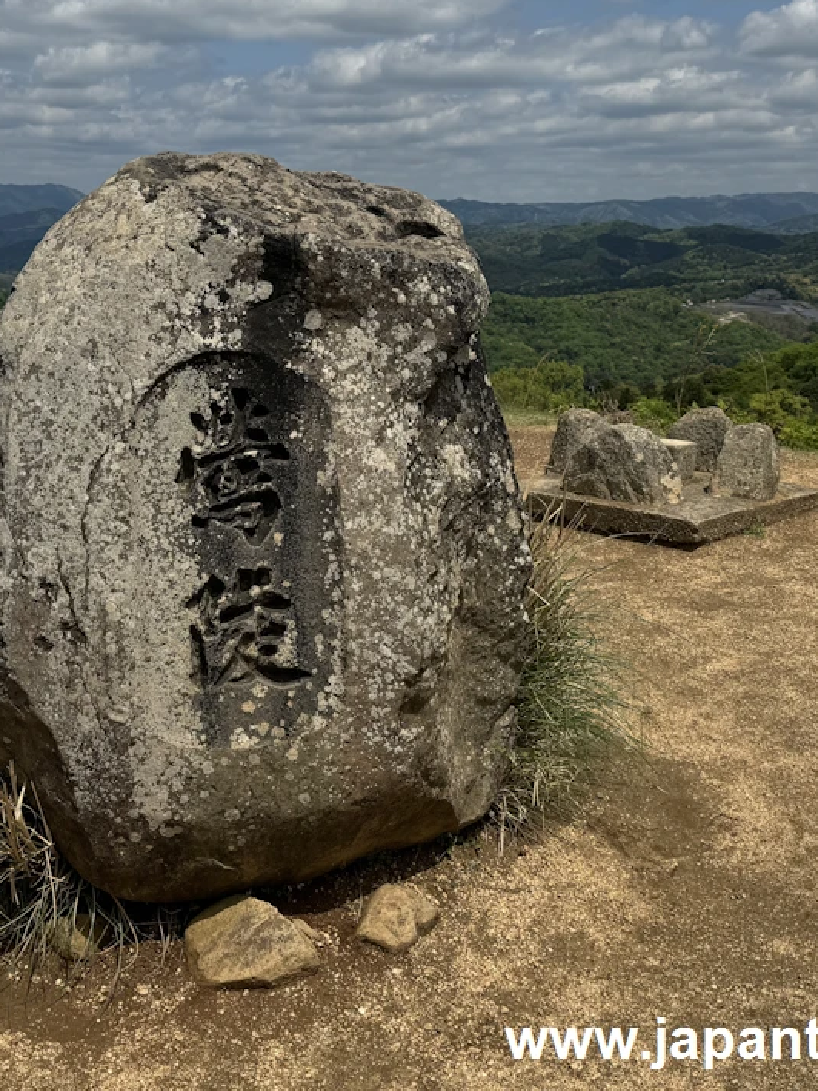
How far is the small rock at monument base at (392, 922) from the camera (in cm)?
359.0
